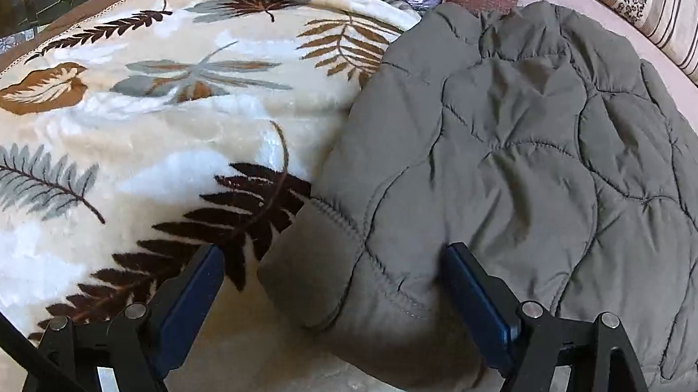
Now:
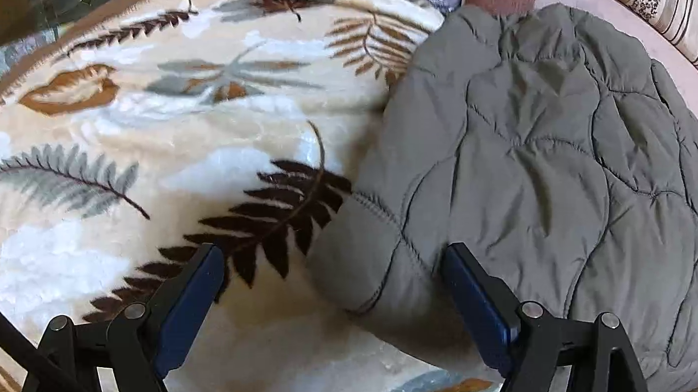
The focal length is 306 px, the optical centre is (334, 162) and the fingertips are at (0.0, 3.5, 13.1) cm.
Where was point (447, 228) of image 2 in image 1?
[418, 238]
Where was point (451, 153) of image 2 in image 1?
[423, 157]
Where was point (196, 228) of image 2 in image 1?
[150, 234]
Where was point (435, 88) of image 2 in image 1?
[409, 87]
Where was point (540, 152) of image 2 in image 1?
[521, 156]
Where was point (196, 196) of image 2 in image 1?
[151, 199]
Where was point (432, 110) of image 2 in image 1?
[404, 110]
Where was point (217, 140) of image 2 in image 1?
[175, 142]
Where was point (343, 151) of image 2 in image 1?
[308, 154]
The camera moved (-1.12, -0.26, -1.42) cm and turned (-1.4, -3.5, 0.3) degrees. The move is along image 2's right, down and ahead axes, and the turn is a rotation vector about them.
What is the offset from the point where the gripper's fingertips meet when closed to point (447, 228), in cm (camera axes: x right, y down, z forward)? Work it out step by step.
Same point in image 1: (418, 238)
Lens distortion: too large to triangulate
Estimated depth ≈ 11.9 cm
Right of the camera ≈ 4.7 cm
Down from the camera ≈ 2.7 cm
Offset = (right, down, depth) − fingertips = (4.7, 2.7, 11.9) − (0.0, 3.5, 13.1) = (4.7, -0.8, -1.2) cm
Would closing now pinch that exact spot? maybe
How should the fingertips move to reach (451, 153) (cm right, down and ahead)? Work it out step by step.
Same point in image 1: (423, 157)
Lens distortion: too large to triangulate
Estimated depth ≈ 14.2 cm
Right of the camera ≈ 5.7 cm
Down from the camera ≈ -0.4 cm
Offset = (right, down, depth) − fingertips = (5.7, -0.4, 14.2) − (0.0, 3.5, 13.1) = (5.7, -3.9, 1.1) cm
Would closing now pinch that exact spot? no
